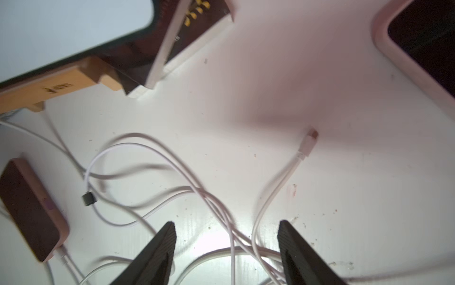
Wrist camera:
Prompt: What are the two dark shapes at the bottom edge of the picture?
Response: They look like the fingers of the gripper.

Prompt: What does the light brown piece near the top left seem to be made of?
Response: It seems to be made of wood.

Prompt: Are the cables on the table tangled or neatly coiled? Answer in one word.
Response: Tangled

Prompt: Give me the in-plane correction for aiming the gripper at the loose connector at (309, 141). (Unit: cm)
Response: 8.3cm to the right, then 1.6cm up

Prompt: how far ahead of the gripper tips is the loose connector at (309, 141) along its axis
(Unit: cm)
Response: ~7.9cm

